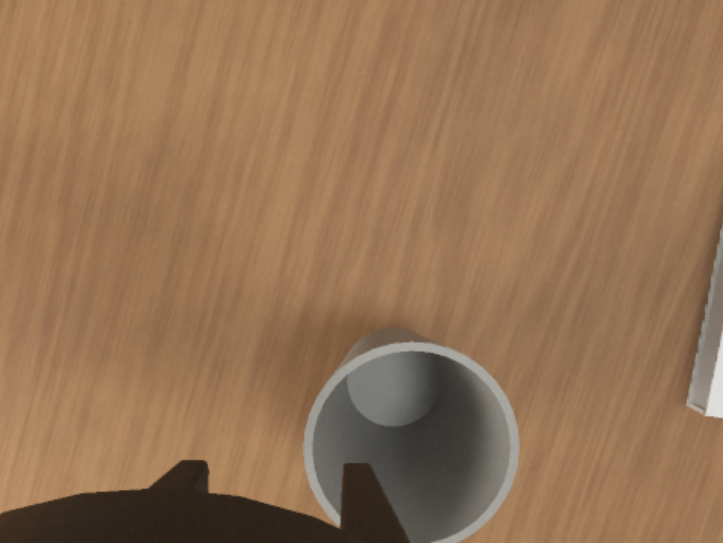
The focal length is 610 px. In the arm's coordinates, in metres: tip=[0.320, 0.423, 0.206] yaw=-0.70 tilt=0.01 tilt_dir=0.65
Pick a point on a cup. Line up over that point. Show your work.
Cup: pixel (414, 435)
Spot straight below the gripper: (321, 337)
Offset right in the image ≈ 0.045 m
Offset up in the image ≈ -0.042 m
Image right, in the arm's axes = (cos(yaw), sin(yaw)) = (cos(-0.70), sin(-0.70)) = (0.765, -0.644)
Image up, in the arm's axes = (-sin(yaw), cos(yaw)) = (0.644, 0.765)
Move = offset right * image right + offset up * image up = 0.045 * (0.765, -0.644) + (-0.042) * (0.644, 0.765) = (0.007, -0.061) m
New position = tip + move = (0.320, 0.423) + (0.007, -0.061) = (0.327, 0.362) m
Distance to move = sqrt(0.007^2 + (-0.061)^2) = 0.061 m
Lined up before moving (within 0.02 m)? 0.061 >= 0.02, so no
